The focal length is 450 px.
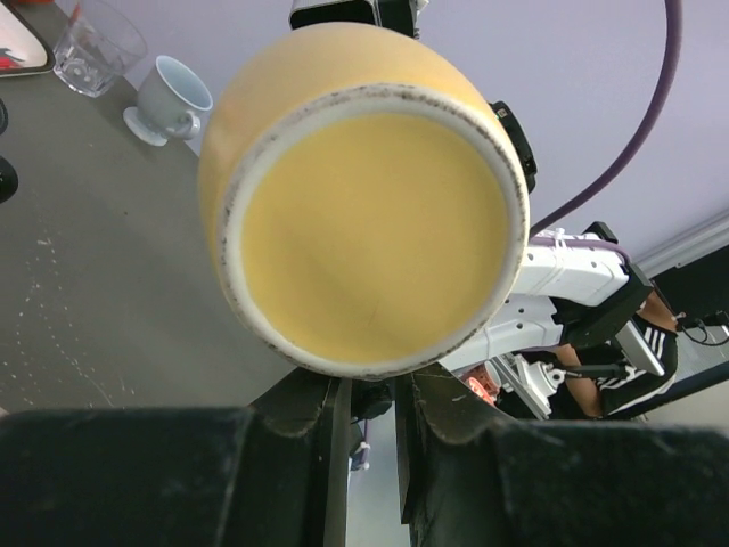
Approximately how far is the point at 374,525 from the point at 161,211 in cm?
48.9

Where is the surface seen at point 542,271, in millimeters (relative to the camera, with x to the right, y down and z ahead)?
(158, -2, 406)

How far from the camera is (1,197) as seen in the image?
0.348 meters

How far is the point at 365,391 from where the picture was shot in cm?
51.2

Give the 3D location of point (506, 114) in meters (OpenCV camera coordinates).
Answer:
(0.088, -0.104, 0.287)

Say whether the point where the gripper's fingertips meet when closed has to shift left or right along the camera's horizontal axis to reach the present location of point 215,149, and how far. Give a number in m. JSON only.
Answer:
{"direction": "left", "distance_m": 0.030}

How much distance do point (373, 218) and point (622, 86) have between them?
0.727m

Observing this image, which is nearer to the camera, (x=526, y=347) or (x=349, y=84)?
(x=349, y=84)

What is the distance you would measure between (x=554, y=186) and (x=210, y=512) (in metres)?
0.780

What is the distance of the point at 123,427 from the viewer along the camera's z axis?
0.111 ft

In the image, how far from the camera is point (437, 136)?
0.230 feet

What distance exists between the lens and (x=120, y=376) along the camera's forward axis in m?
0.409

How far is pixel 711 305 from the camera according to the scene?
87.0 cm

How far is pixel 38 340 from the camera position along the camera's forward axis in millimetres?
368

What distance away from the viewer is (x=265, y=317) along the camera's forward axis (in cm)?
8.2

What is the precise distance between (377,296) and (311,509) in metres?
0.037

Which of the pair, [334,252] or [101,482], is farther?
[334,252]

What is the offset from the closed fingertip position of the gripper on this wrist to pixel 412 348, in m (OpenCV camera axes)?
(0.008, -0.004, -0.059)

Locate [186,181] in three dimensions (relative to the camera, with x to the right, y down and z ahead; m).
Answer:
(-0.268, -0.135, 0.645)

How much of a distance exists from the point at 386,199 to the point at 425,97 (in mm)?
17

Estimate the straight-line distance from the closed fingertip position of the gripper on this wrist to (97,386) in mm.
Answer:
347

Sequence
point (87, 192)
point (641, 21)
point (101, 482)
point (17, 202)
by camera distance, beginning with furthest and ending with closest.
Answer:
point (641, 21) > point (87, 192) > point (17, 202) > point (101, 482)

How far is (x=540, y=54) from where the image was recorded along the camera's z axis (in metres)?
0.633

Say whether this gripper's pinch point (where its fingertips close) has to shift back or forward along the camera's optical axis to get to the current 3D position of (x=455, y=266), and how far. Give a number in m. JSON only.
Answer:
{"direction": "back", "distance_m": 0.068}

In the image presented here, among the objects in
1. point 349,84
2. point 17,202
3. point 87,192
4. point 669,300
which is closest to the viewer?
point 349,84

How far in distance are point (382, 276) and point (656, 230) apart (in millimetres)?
839

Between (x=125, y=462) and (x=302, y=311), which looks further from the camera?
(x=302, y=311)
